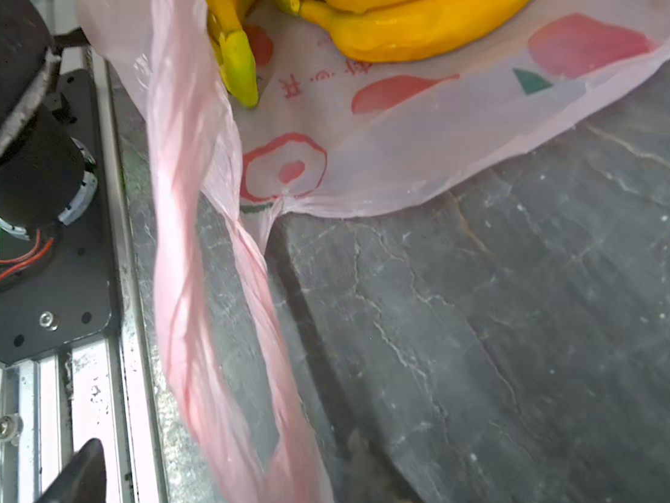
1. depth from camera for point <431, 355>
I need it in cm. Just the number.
20.9
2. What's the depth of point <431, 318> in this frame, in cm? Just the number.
21.6
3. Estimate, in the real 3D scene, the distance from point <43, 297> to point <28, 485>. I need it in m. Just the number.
0.086
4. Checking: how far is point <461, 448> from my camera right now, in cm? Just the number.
19.5
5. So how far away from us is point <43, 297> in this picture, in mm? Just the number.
199
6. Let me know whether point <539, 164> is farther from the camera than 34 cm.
Nope
